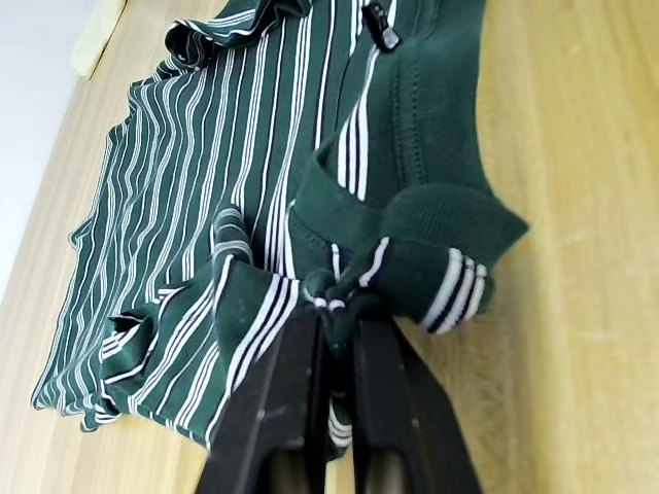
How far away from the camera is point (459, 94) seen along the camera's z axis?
11.1cm

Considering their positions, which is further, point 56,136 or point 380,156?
point 56,136

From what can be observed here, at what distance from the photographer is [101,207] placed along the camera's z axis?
0.384 metres

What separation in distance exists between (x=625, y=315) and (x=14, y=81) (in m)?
0.925

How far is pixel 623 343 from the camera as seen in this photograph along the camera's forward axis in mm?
86

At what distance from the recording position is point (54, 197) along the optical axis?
1.786 ft

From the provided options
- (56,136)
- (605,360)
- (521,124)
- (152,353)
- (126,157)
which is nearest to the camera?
(605,360)

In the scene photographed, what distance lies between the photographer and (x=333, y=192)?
12.2 centimetres

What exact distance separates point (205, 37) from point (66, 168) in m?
0.457

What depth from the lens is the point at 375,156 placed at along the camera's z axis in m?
0.112

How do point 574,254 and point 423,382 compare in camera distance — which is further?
point 574,254

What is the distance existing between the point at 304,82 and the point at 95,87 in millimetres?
581

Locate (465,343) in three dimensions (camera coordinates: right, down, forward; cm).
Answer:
(4.5, 2.7, 10.8)

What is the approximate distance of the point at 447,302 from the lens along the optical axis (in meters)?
0.078

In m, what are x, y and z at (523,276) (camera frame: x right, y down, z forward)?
(0.061, 0.004, 0.103)

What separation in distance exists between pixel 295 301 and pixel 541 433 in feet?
0.288

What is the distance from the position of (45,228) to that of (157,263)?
0.446 meters

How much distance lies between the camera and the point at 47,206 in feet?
1.809

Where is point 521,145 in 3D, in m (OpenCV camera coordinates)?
(0.066, -0.043, 0.112)

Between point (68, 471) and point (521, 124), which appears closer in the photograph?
point (521, 124)

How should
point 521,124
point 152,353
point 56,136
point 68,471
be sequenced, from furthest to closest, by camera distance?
1. point 56,136
2. point 68,471
3. point 152,353
4. point 521,124

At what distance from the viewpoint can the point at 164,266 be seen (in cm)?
24.2

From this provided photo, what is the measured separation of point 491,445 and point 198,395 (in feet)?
0.458
